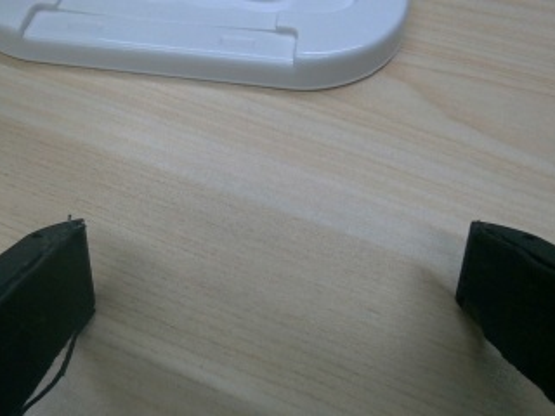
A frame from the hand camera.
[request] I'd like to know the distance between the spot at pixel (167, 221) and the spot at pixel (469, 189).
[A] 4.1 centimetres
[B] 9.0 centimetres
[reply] [B] 9.0 centimetres
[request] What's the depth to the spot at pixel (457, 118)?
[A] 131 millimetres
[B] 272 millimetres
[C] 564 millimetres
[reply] [A] 131 millimetres
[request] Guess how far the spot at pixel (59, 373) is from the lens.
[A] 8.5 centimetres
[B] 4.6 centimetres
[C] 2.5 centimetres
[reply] [A] 8.5 centimetres
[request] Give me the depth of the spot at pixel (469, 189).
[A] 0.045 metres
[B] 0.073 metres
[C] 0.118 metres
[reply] [C] 0.118 metres
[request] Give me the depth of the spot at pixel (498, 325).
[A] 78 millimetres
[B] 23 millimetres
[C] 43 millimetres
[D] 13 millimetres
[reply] [A] 78 millimetres
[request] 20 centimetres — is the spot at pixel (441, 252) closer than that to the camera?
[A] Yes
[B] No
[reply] [A] Yes
